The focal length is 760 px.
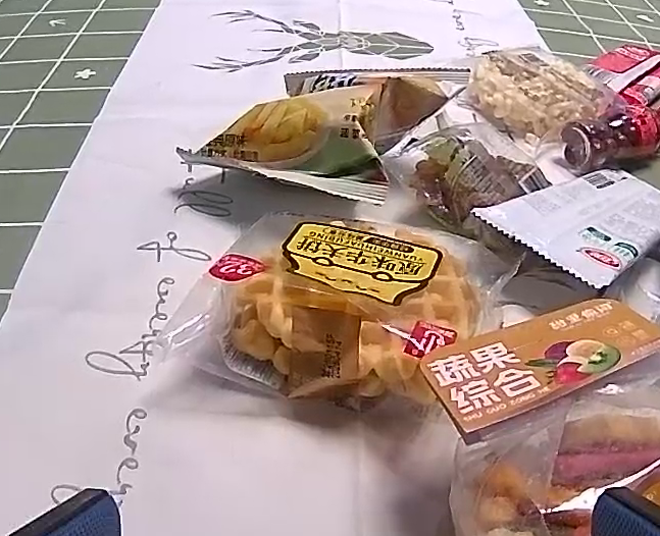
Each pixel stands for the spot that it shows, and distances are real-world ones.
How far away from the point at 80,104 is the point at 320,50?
0.17 m

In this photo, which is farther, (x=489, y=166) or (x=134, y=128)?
(x=134, y=128)

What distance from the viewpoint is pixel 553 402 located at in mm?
196

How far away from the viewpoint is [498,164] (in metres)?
0.35

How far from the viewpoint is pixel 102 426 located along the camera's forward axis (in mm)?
255

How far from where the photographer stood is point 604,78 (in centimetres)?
48.0

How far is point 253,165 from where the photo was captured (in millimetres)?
341

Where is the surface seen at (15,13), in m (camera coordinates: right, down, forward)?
(-0.256, -0.210, 0.562)

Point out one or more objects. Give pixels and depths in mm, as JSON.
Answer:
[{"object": "waffle pack", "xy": [343, 309], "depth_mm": 247}, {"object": "chip bag", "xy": [302, 141], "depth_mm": 328}]

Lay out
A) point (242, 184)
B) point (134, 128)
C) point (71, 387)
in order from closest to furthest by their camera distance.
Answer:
point (71, 387) → point (242, 184) → point (134, 128)

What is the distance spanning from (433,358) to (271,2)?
0.43m

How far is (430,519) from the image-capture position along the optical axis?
9.11 inches

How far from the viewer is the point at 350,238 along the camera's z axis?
296mm

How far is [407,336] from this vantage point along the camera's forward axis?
242 millimetres

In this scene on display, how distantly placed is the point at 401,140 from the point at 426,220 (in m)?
0.04

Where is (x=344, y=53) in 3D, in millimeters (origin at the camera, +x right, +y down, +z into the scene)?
(9, -145, 502)

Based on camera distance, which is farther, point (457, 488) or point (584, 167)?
point (584, 167)

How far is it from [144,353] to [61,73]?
0.881ft
